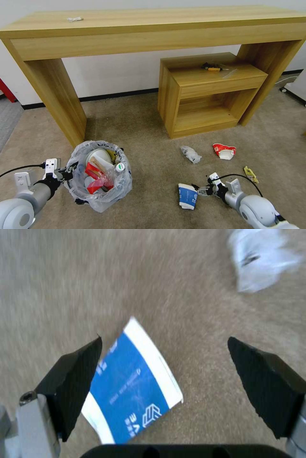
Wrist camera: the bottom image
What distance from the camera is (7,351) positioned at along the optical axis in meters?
0.302

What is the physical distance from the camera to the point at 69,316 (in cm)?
31.1

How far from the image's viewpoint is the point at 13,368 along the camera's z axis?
0.957ft

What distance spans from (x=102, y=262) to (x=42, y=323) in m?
0.155

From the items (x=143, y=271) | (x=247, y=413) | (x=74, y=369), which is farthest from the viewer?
(x=143, y=271)

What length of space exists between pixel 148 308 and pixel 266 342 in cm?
21.7

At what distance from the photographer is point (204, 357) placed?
10.66 inches

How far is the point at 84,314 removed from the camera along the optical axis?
1.018 ft

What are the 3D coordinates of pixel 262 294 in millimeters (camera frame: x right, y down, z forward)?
(210, -70, 292)

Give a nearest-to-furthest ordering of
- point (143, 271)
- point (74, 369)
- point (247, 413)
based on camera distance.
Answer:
1. point (74, 369)
2. point (247, 413)
3. point (143, 271)

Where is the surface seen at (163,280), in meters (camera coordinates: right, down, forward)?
(0.021, -0.096, 0.315)

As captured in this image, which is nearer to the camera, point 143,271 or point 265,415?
point 265,415

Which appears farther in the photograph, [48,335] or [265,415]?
[48,335]

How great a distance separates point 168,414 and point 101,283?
0.236 metres

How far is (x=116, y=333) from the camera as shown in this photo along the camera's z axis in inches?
11.57

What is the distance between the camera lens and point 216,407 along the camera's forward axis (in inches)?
9.83

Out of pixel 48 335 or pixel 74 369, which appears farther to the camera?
pixel 48 335

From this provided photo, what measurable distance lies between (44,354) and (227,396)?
337mm

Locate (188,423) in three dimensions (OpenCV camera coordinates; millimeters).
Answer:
(56, 97, 247)

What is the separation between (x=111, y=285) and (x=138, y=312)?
77 mm

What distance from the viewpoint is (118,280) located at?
323 mm

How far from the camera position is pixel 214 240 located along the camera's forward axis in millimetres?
330

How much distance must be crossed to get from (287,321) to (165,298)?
0.730 feet
